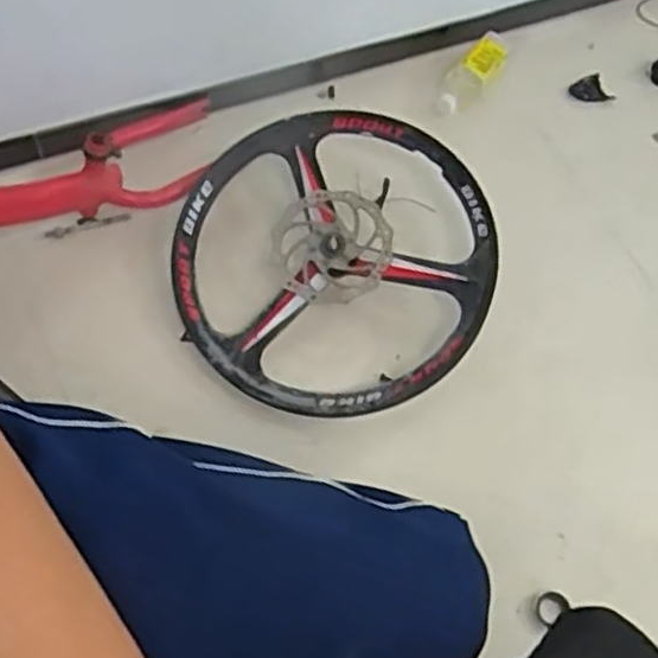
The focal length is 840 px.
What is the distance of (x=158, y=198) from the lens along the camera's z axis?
1.131 metres

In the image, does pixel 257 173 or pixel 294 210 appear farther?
pixel 257 173

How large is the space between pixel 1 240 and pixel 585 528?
83.7 cm

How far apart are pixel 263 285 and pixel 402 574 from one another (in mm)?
676

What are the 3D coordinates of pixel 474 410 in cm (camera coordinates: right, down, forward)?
(19.7, 11.0, 112.3)

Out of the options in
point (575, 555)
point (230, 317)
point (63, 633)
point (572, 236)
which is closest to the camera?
point (63, 633)

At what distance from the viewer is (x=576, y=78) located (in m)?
1.393

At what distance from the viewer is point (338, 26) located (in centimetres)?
128.2

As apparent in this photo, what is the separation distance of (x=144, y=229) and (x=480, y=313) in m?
0.463

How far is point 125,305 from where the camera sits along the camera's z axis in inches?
44.16

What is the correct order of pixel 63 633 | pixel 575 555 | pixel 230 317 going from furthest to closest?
pixel 230 317, pixel 575 555, pixel 63 633

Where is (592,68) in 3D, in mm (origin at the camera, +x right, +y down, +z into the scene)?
(441, -437, 1389)

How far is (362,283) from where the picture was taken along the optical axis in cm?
104.4

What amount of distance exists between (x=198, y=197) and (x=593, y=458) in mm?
626

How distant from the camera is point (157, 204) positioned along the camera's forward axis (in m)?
1.131

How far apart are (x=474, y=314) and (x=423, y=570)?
1.964 feet

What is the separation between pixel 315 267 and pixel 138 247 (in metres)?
0.253

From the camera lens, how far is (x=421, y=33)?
134.4cm

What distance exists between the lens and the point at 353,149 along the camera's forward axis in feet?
4.027

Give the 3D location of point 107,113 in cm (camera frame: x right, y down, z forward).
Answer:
(-30.5, -29.7, 117.8)

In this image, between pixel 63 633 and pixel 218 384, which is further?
pixel 218 384

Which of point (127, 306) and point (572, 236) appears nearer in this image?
point (127, 306)

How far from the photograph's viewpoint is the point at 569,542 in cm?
101.7
